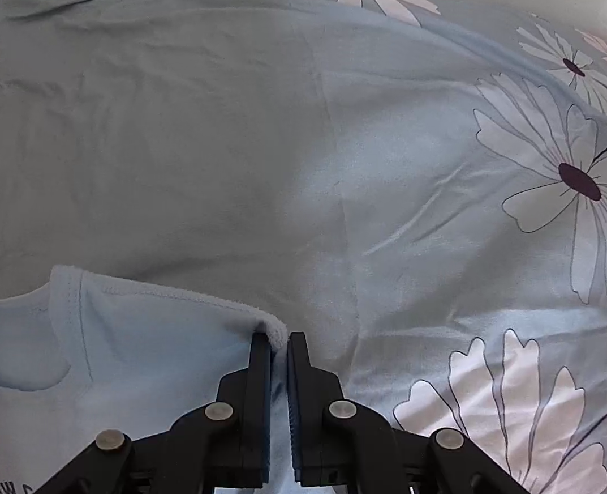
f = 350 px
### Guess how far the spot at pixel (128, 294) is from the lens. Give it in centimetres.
11.6 centimetres

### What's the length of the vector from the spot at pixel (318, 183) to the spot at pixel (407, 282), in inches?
3.1 inches

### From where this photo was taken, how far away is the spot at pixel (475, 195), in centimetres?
21.0 centimetres

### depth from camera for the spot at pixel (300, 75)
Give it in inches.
10.0 inches

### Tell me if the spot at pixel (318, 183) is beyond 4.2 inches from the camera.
yes

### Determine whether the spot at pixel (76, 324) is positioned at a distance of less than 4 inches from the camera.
no

